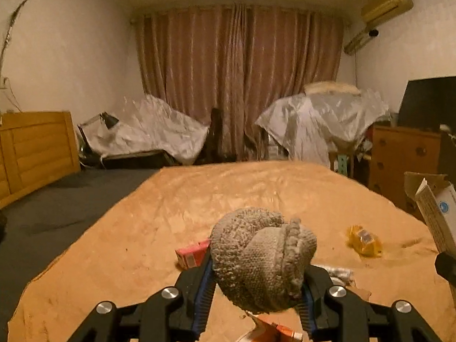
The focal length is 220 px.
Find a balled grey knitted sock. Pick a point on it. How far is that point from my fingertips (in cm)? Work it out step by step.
Where the fingertips would meet: at (255, 254), depth ≈ 13.1 cm
Balled grey knitted sock: at (260, 247), depth ≈ 8.5 cm
Forward = object depth − fingertip depth = 8.5 − 13.1 = -4.6 cm
Right of the fingertips ≈ 0.2 cm
Down from the fingertips ≈ -1.5 cm
Total distance = √(forward² + right² + down²) = √((-4.6)² + 0.2² + (-1.5)²) = 4.8 cm
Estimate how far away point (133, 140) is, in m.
1.699
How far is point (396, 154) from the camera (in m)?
1.368
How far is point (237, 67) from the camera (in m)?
2.239
